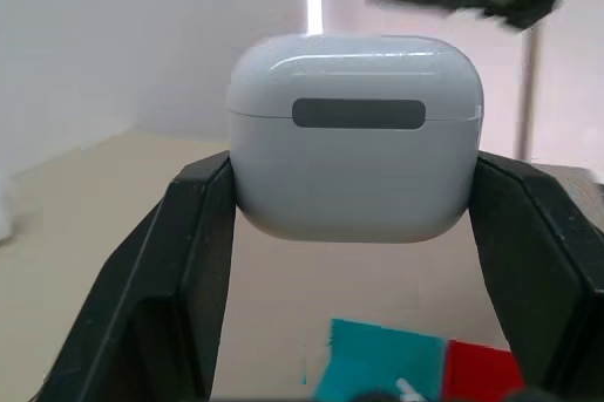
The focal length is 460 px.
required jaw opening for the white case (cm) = 4.7
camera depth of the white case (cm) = 8.6
